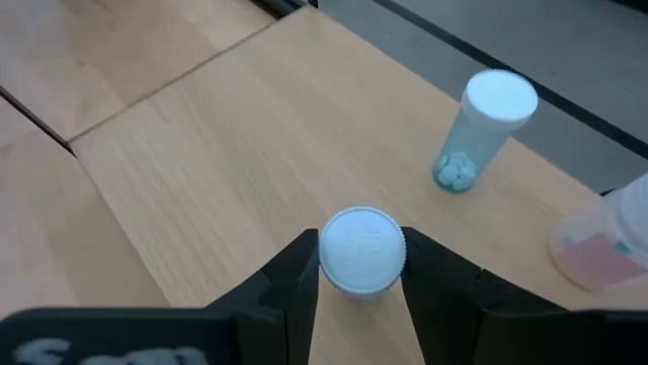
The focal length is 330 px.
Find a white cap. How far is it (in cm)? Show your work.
Location: (500, 95)
Edges: (467, 86), (533, 112)
Size in the image = √((533 - 467)² + (112 - 86)²) = 71 px
Actual size ≈ 2.5 cm
Depth = focal length × actual size / size in the image = 330 × 2.5 / 71 = 11.6 cm
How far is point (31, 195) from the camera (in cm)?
23.5
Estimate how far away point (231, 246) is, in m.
0.164
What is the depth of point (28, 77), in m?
0.295
